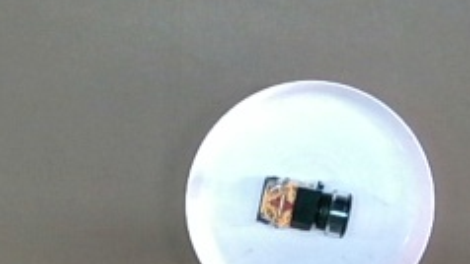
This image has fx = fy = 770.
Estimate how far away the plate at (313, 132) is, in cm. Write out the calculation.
Real size ≈ 18.5 cm
Edges: (186, 202), (433, 202)
Apparent size = 433 - 186 = 247 px
Distance = focal length · real size / apparent size = 770 · 18.5 / 247 = 57.7 cm
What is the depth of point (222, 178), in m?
0.584
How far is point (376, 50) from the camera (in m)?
0.567
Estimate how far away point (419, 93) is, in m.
0.571
